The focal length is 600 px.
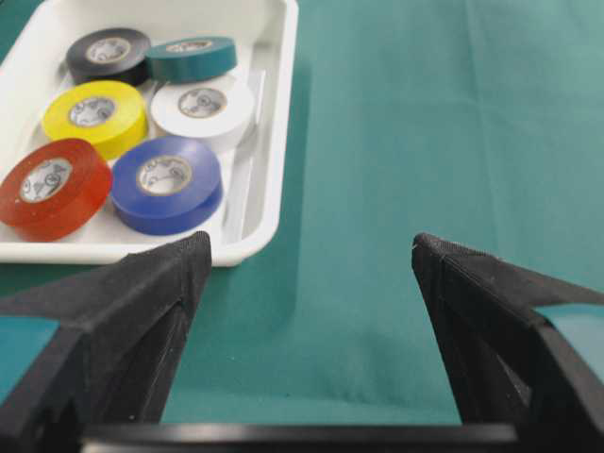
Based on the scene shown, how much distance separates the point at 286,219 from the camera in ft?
1.332

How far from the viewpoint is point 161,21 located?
53.2 cm

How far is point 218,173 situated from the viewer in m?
0.407

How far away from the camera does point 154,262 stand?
130 mm

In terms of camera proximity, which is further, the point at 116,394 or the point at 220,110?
the point at 220,110

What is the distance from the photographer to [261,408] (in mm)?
318

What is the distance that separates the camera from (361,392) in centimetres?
32.2

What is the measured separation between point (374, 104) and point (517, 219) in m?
0.151

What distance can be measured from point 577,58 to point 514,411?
18.82 inches

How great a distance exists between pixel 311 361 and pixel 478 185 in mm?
181

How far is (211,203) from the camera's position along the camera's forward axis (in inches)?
15.79

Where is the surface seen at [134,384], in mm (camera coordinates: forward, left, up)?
(129, 34, -35)

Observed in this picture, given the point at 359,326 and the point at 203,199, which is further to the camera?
the point at 203,199

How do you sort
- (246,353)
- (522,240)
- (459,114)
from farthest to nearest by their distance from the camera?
1. (459,114)
2. (522,240)
3. (246,353)

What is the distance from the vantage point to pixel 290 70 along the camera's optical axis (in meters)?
0.452

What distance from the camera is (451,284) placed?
0.137 metres

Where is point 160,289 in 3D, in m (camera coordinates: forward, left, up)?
(0.127, 0.028, -0.014)

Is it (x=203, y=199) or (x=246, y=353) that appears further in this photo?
(x=203, y=199)

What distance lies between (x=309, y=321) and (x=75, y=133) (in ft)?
0.735

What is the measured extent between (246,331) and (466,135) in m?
0.231

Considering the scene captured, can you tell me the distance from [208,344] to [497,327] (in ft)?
0.833

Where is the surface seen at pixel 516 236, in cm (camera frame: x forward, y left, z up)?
(39.0, -14.6, -0.9)

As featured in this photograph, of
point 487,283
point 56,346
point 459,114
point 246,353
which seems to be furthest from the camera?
point 459,114
